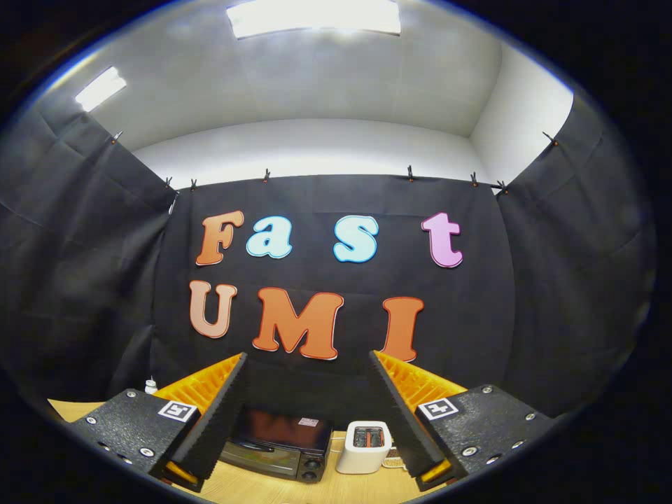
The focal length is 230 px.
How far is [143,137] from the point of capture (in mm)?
1553

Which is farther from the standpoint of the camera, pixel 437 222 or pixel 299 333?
pixel 437 222

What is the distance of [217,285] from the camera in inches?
34.91

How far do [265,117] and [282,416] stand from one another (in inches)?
97.91

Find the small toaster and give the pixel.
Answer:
[365, 446]

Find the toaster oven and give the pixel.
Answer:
(277,446)

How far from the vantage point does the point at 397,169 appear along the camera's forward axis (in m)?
1.618

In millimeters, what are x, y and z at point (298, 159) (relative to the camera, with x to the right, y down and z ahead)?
(-271, -822, 1631)

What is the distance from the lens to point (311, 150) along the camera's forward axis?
65.95 inches

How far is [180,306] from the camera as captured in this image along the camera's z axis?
0.850 meters

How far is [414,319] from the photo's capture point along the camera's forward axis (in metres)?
0.777

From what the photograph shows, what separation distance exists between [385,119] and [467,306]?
198.0 cm

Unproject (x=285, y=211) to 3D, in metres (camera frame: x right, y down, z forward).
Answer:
(-0.227, -0.215, 1.009)

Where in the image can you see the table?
(287,488)

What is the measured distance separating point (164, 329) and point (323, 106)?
223.5 centimetres

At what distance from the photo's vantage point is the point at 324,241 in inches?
36.65

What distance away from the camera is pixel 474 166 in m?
1.707

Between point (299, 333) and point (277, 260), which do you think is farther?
point (277, 260)

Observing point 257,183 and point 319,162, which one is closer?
point 257,183

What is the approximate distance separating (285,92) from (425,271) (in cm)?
191.9
